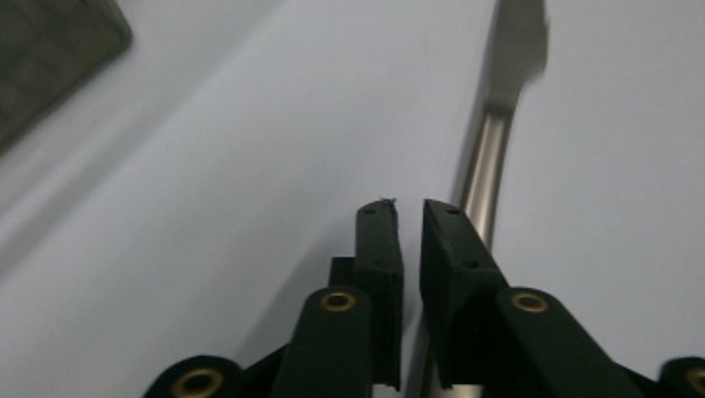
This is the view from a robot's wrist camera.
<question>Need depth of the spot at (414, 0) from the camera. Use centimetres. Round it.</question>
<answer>17 centimetres</answer>
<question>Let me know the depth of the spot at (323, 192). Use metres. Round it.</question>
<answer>0.13 metres</answer>
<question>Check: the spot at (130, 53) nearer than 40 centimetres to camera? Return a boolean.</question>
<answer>true</answer>
